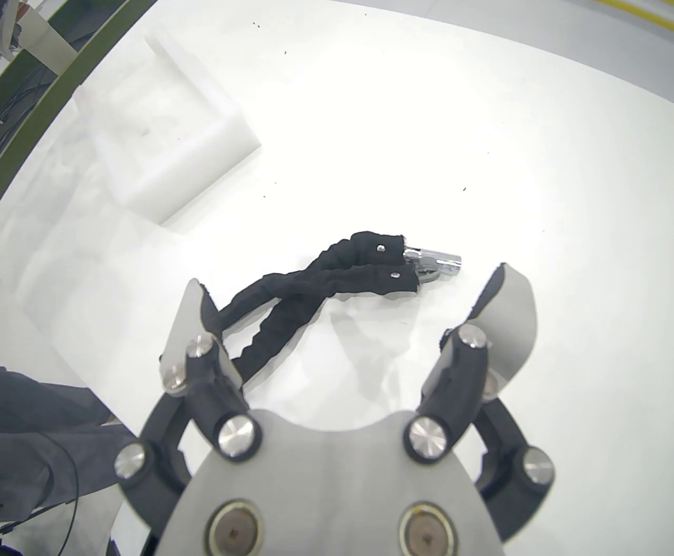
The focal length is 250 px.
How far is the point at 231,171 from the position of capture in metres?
0.296

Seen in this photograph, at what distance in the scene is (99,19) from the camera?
554 millimetres

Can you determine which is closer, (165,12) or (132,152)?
(132,152)

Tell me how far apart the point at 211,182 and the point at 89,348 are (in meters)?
0.238

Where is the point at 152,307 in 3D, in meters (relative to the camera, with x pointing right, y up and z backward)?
(-0.202, -0.044, -0.270)

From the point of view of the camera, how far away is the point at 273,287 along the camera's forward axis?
223 mm

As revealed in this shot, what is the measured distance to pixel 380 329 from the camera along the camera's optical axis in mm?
229

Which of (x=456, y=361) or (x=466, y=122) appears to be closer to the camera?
(x=456, y=361)

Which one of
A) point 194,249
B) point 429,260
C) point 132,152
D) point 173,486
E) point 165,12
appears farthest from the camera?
point 165,12

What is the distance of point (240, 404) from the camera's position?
7.1cm

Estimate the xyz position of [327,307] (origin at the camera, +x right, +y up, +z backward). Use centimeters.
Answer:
(-0.8, -3.8, -24.1)

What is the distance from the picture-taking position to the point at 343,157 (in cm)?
27.8

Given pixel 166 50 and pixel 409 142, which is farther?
pixel 166 50

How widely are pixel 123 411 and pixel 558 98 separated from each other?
575mm

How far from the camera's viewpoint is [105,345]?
0.881 feet

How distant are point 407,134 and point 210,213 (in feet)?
0.782

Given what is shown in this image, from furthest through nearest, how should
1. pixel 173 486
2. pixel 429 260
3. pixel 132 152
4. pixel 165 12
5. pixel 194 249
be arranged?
pixel 165 12 → pixel 132 152 → pixel 194 249 → pixel 429 260 → pixel 173 486

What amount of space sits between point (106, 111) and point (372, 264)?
0.428 metres

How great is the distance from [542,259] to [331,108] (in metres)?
0.275

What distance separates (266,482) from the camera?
0.050 meters

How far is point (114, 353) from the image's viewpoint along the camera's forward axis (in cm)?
26.5

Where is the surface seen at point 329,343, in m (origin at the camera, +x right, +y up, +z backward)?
(-0.006, -0.070, -0.233)

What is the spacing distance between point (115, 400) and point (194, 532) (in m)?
0.309
